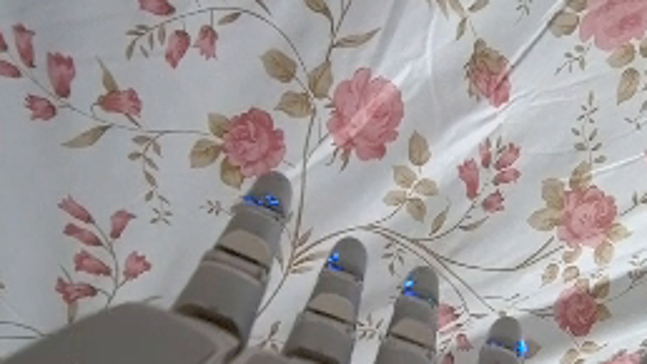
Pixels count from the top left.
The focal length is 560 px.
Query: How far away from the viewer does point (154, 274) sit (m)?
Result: 0.491 m
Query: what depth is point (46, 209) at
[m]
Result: 0.467 m
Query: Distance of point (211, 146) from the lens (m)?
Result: 0.450 m
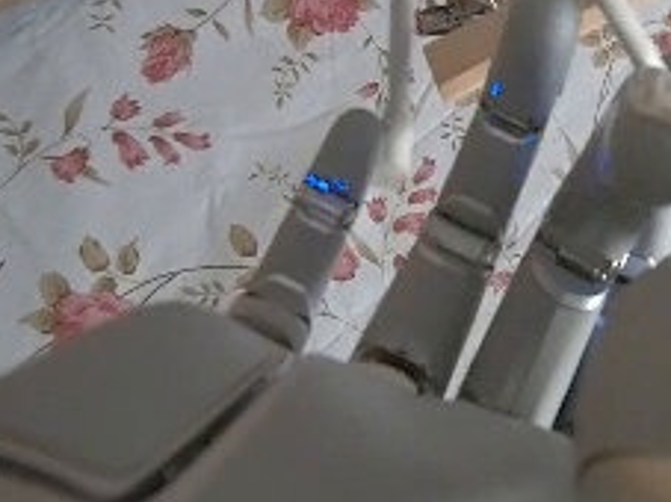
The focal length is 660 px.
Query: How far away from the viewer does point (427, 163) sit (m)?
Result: 0.544 m
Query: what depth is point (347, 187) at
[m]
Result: 0.131 m
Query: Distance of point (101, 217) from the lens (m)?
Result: 0.535 m
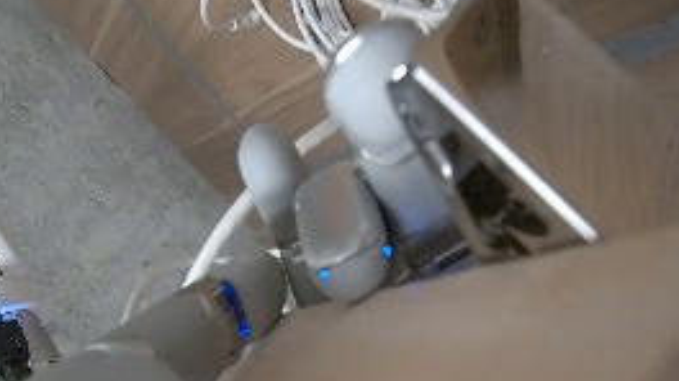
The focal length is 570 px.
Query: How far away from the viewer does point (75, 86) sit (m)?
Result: 0.817 m
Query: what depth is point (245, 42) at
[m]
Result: 0.563 m
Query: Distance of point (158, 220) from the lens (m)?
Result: 0.855 m
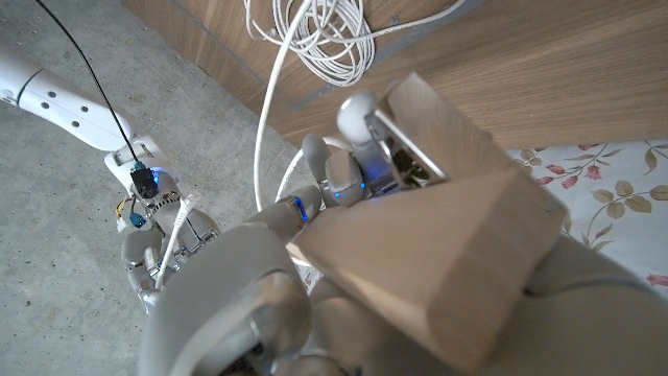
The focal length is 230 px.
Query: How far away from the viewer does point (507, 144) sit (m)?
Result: 0.423 m
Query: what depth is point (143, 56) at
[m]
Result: 0.669 m
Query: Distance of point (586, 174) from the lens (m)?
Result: 0.340 m
